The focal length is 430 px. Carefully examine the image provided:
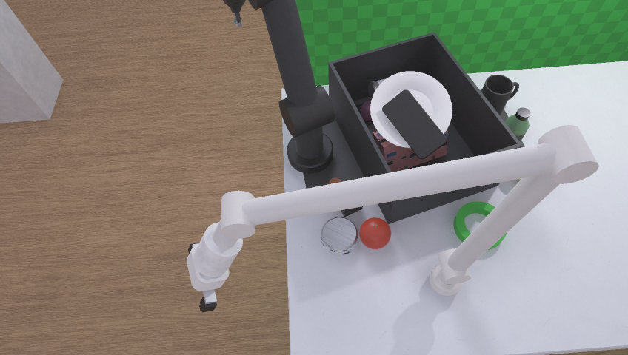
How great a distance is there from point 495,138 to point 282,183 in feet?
4.40

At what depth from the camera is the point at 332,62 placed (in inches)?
43.07

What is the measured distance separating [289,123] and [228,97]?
1663 mm

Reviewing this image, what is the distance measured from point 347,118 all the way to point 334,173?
0.476 ft

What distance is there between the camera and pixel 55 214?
2.17 meters

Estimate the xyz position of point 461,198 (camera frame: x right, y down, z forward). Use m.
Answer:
(0.364, 0.052, 1.061)

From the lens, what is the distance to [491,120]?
1.00 meters

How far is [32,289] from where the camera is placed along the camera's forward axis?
6.444 ft

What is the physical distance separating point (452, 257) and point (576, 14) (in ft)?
3.84

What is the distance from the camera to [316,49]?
61.31 inches

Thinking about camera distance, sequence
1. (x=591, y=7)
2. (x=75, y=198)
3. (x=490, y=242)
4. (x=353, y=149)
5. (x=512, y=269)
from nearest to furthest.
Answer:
1. (x=490, y=242)
2. (x=512, y=269)
3. (x=353, y=149)
4. (x=591, y=7)
5. (x=75, y=198)

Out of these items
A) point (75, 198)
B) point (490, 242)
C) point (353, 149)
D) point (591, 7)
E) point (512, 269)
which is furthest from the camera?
point (75, 198)

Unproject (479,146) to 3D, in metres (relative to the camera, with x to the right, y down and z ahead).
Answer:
(0.417, -0.077, 1.086)

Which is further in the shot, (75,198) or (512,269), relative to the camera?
(75,198)

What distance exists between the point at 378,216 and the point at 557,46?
111.7 cm

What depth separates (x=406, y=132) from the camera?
3.295ft

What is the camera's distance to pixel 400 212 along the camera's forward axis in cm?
100.0

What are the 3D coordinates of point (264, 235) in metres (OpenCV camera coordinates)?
(-0.239, 0.277, 2.056)

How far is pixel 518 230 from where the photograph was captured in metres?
1.01

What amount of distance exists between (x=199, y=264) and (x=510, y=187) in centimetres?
77.5

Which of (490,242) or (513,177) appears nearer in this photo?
(513,177)

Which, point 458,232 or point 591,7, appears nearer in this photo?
point 458,232

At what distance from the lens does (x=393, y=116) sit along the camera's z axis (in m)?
1.01
